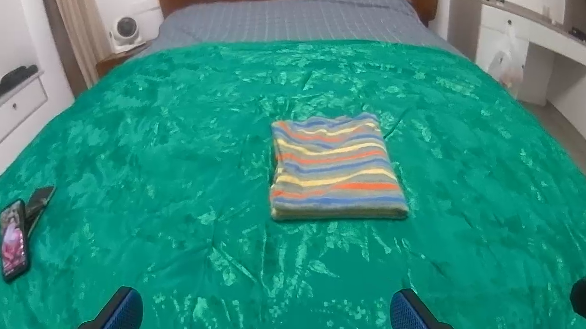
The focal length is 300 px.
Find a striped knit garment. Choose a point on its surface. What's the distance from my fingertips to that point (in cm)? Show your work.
Where the fingertips would meet: at (265, 281), depth ≈ 13.1 cm
Striped knit garment: at (334, 169), depth ≈ 40.3 cm
Forward = object depth − fingertip depth = 40.3 − 13.1 = 27.2 cm
Right of the fingertips ≈ 9.5 cm
Down from the fingertips ≈ -8.3 cm
Total distance = √(forward² + right² + down²) = √(27.2² + 9.5² + (-8.3)²) = 30.0 cm
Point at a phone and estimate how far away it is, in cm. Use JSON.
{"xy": [15, 251], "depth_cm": 36.2}
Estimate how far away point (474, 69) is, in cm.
76.5
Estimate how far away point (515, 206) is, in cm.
34.4
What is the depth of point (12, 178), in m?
0.56
